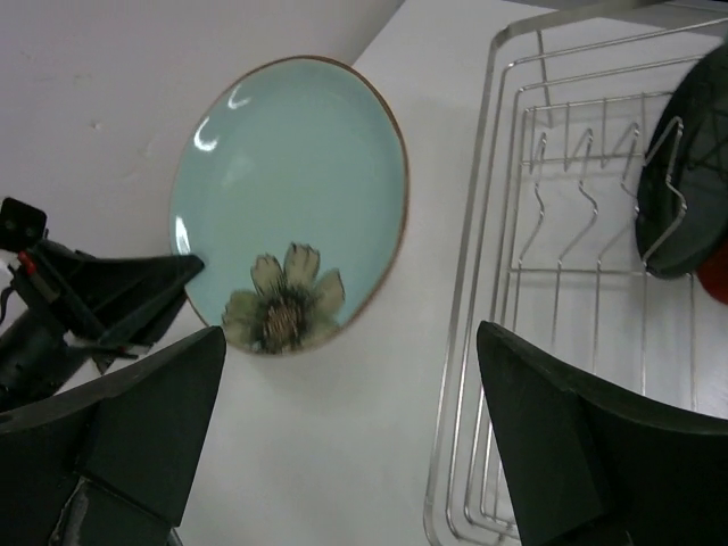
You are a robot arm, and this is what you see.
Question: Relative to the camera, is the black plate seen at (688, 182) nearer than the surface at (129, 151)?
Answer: Yes.

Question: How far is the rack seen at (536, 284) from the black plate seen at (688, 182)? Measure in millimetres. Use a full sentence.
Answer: The rack seen at (536, 284) and the black plate seen at (688, 182) are 138mm apart.

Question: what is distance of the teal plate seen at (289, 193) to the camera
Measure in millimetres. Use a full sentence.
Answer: The scene depth at the teal plate seen at (289, 193) is 291mm.

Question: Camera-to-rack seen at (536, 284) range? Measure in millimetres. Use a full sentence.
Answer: The distance between the lens and the rack seen at (536, 284) is 387mm.

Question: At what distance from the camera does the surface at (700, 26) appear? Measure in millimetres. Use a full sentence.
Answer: From the viewpoint of this photo, the surface at (700, 26) is 399mm away.

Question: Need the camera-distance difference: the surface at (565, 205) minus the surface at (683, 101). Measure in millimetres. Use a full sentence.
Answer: How much farther the surface at (565, 205) is than the surface at (683, 101) from the camera: 99mm.

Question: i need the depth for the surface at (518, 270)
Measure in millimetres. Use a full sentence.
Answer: From where the picture was taken, the surface at (518, 270) is about 394mm away.

